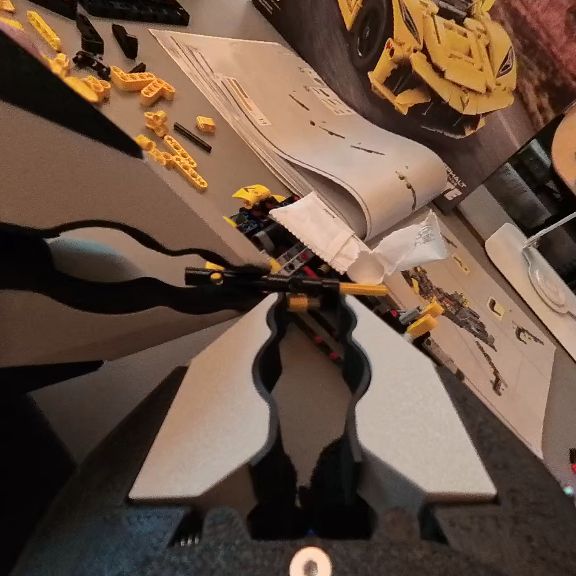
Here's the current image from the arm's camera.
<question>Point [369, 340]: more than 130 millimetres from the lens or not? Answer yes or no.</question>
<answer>No</answer>
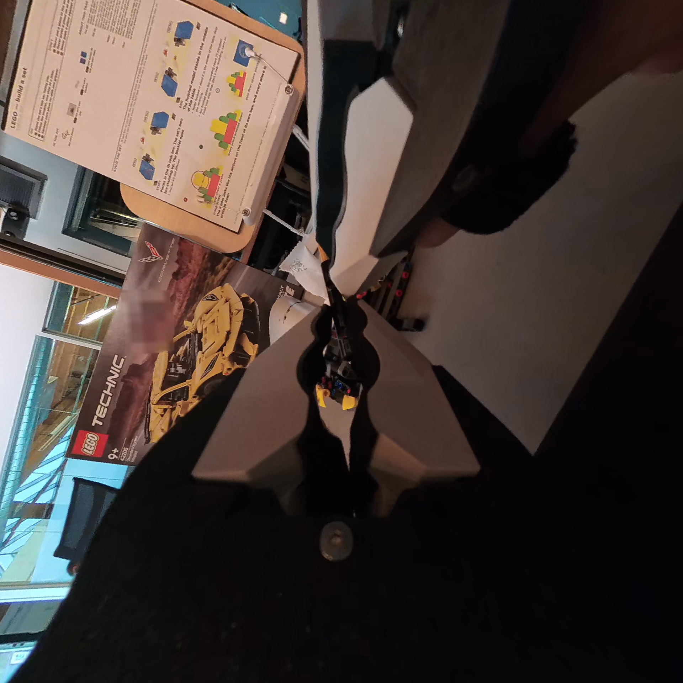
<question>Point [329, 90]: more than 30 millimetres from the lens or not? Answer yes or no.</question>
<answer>Yes</answer>
